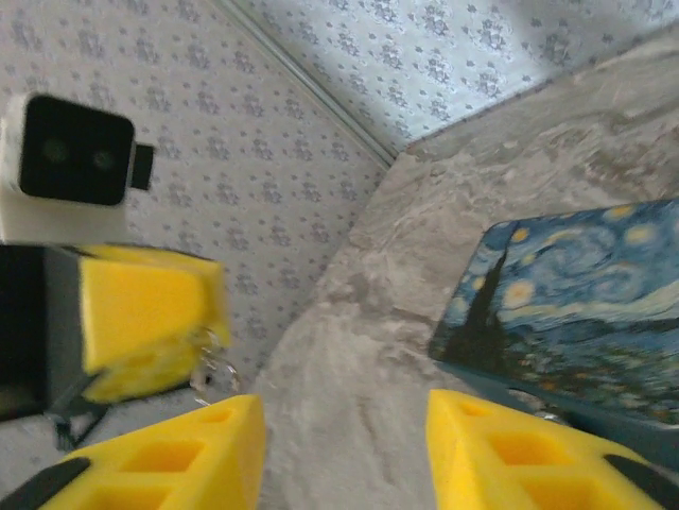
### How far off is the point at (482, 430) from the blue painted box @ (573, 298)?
20.3 cm

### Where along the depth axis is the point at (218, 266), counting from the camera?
14.9 cm

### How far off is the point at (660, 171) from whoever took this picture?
34.2 cm

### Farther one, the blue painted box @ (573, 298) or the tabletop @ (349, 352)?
The tabletop

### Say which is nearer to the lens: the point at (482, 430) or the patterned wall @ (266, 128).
The point at (482, 430)

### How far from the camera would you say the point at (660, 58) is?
42.9 cm

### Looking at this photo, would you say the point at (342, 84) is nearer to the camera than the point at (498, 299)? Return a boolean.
False

